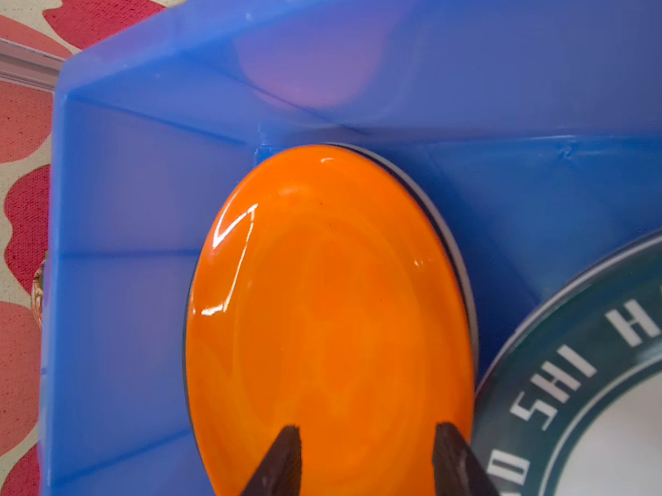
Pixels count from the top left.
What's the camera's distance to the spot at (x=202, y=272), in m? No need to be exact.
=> It's 0.19 metres away.
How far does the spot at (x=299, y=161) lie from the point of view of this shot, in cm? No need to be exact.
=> I'd say 15 centimetres.
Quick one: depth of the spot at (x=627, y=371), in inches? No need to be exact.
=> I'd say 3 inches.
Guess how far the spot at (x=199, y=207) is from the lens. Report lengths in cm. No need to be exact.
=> Looks like 20 centimetres.
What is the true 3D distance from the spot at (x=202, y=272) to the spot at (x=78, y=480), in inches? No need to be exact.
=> About 4 inches.
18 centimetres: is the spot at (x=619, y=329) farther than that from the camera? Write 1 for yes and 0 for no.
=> 0
